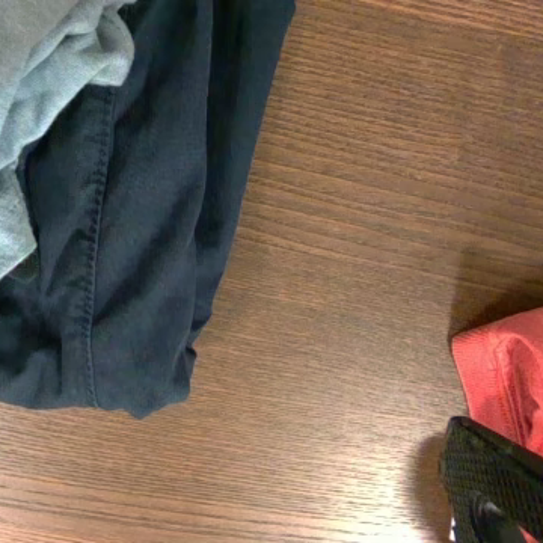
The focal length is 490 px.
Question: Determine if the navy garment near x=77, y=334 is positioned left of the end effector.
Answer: Yep.

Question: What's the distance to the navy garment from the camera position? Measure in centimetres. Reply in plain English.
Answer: The depth of the navy garment is 18.2 centimetres.

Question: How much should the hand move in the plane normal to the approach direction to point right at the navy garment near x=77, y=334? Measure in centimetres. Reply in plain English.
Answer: Go 4.8 centimetres to the left and 2.8 centimetres down.

